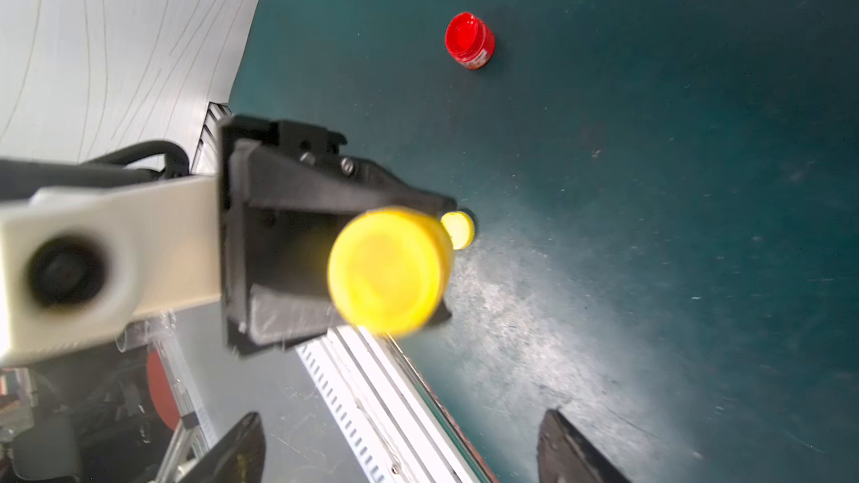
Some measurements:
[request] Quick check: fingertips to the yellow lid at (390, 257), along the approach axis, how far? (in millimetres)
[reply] 16
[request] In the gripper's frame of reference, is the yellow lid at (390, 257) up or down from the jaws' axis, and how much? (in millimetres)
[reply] 43 up
